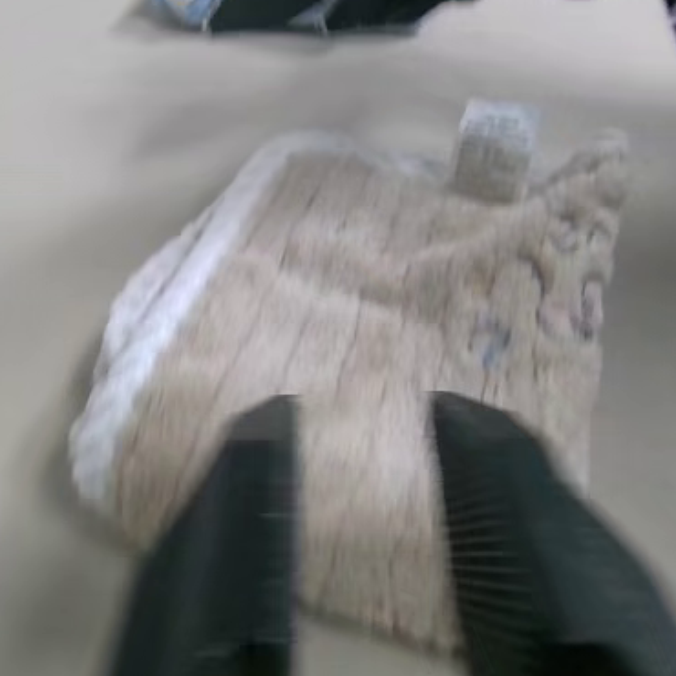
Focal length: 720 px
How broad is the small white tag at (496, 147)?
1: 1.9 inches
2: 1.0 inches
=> 2
